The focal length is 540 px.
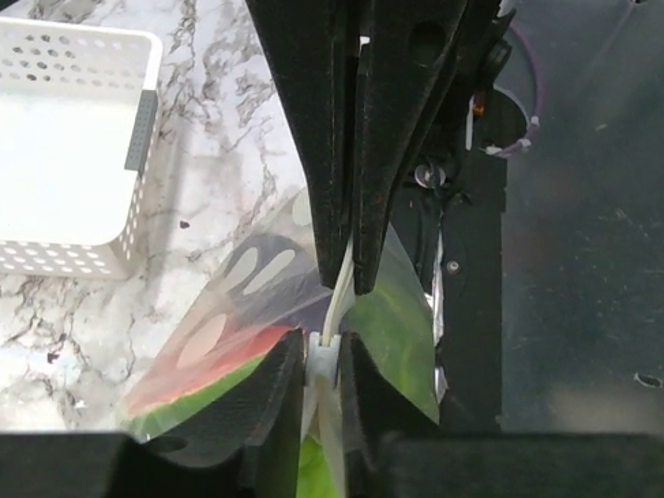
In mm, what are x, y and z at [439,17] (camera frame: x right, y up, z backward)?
(21, 44, -104)

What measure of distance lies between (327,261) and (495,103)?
499mm

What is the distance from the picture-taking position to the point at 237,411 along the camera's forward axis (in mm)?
89

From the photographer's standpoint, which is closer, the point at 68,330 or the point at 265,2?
the point at 265,2

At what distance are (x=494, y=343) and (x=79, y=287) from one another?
357 mm

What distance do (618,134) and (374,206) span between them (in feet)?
1.819

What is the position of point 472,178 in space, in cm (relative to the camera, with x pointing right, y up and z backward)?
(14.2, 7.1, -54.0)

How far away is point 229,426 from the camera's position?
0.082m

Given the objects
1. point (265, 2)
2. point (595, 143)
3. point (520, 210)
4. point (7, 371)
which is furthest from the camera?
point (595, 143)

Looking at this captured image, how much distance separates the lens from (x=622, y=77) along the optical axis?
2.059ft

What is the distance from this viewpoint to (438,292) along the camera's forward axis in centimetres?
47.9

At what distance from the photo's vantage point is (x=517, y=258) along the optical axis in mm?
502

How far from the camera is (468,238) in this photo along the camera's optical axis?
0.507 metres

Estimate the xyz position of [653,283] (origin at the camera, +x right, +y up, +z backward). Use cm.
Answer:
(31.2, -3.3, -50.5)

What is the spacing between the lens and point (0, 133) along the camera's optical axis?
0.507 meters

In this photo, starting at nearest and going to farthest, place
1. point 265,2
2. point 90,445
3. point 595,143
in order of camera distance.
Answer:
1. point 90,445
2. point 265,2
3. point 595,143

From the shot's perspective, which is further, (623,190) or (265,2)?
(623,190)

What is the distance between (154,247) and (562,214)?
1.286 ft

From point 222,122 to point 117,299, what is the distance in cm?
20.5

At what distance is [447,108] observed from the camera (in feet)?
1.711

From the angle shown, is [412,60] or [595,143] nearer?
[412,60]

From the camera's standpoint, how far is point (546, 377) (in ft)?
1.478
